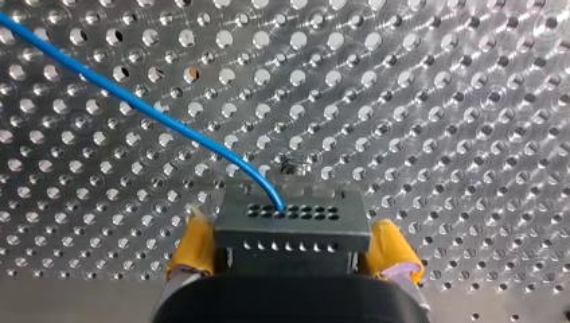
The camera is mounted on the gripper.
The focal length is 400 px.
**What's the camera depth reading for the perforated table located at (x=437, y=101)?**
About 22 cm

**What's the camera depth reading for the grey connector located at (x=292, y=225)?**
About 10 cm

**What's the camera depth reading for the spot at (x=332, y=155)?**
About 24 cm

